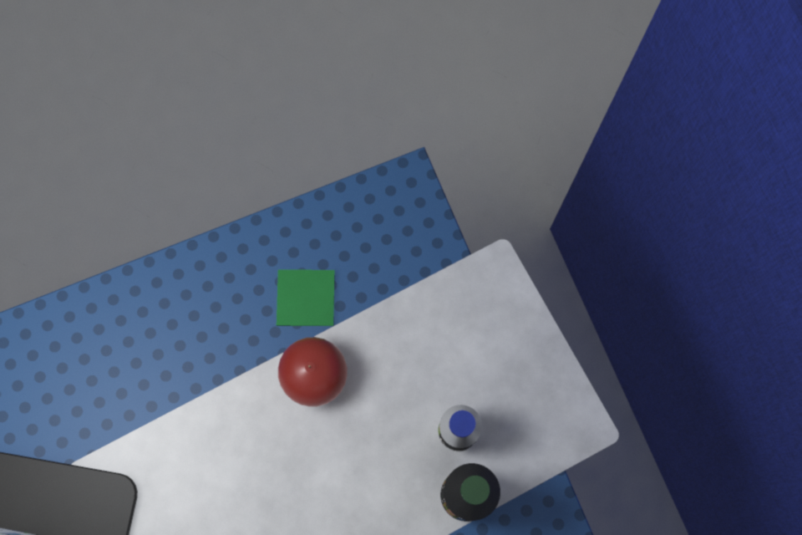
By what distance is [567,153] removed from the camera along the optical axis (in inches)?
94.47

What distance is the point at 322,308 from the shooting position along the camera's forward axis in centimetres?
142.3

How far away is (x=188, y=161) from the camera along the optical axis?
7.863 ft

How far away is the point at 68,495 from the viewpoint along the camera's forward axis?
4.477 ft

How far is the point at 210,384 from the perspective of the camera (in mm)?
1405

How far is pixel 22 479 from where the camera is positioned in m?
1.37

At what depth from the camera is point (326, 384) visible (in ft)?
4.38

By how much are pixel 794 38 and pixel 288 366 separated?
26.08 inches

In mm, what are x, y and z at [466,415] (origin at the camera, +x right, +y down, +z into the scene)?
(75, 169, 1288)

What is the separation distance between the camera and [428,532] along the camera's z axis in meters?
1.36

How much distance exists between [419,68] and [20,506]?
1.39m

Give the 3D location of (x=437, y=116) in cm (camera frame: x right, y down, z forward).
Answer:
(7.8, -32.3, 241.9)

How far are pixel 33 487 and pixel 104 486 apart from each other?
0.282 feet

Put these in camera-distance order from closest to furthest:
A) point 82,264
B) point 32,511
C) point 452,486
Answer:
point 452,486 → point 32,511 → point 82,264

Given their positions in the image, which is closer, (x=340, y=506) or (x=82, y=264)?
(x=340, y=506)

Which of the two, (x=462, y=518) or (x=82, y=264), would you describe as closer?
(x=462, y=518)

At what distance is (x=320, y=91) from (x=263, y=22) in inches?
8.02
